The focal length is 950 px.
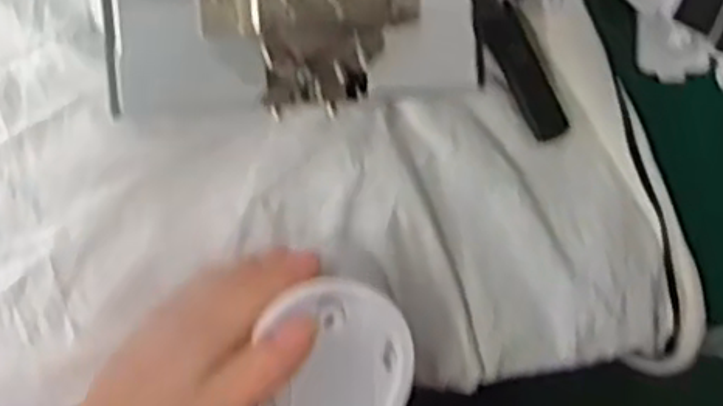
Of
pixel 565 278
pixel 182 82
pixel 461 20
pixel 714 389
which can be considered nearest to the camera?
pixel 461 20

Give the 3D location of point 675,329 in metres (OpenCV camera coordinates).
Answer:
(0.140, 0.057, 0.435)

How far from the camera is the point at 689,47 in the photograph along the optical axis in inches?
16.37

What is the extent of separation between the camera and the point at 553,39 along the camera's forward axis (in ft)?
1.331

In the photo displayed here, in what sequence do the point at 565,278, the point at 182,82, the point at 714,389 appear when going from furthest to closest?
1. the point at 714,389
2. the point at 565,278
3. the point at 182,82

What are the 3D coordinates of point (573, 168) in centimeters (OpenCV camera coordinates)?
(9.1, -1.5, 41.9)

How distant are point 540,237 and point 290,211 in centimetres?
11.1

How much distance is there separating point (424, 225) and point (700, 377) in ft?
1.760

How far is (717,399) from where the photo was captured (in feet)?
2.742

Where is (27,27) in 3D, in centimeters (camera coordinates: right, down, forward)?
(-13.2, -7.0, 36.5)

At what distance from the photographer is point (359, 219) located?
400mm

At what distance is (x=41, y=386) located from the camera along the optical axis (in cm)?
38.2

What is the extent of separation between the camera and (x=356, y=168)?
0.397m

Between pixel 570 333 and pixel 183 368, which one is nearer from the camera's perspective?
pixel 183 368

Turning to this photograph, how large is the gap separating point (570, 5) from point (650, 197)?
90 millimetres

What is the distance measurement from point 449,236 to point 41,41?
18.9 cm

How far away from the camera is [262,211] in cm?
39.2

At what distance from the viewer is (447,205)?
414 mm

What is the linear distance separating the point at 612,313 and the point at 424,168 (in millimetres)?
105

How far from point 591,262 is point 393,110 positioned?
0.360ft

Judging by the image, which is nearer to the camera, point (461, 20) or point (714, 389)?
point (461, 20)

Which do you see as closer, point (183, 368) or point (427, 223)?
point (183, 368)

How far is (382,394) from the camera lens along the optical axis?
36.5 centimetres
